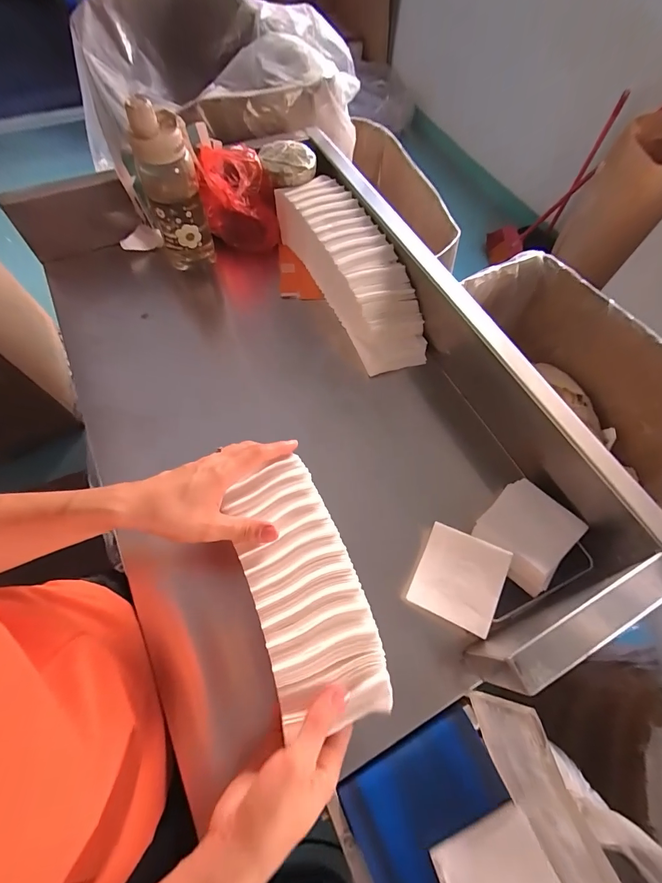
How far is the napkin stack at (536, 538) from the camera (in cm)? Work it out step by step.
Opposite edges: (482, 514), (554, 573)
True span ≈ 11.0 cm
Apparent span = √((554 − 482)² + (573 − 514)²) = 93 px
Focal length ≈ 380 px
Depth = focal length × true span / apparent span = 380 × 11.0 / 93 = 44.9 cm
